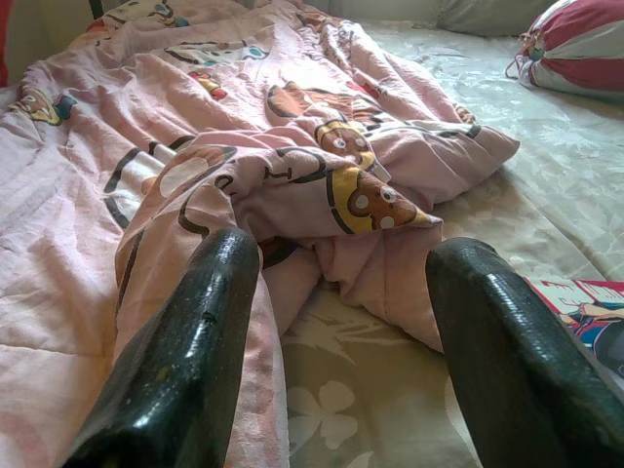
Depth estimate for pixel (x=30, y=390), please. A rough figure will do. Answer: 21 centimetres
Checking: how far is pixel (x=418, y=439) from pixel (x=13, y=442)? A rough figure will do. Answer: 20 centimetres
How far off is pixel (x=242, y=99) from pixel (x=448, y=346)? A rough figure will do. Answer: 53 centimetres
Determine whether pixel (x=549, y=262) is located at a distance greater than 20 centimetres from the camera. True or false? Answer: True
From where this photo was taken, how far away is pixel (x=418, y=439)? A rough figure will do. Answer: 22 centimetres
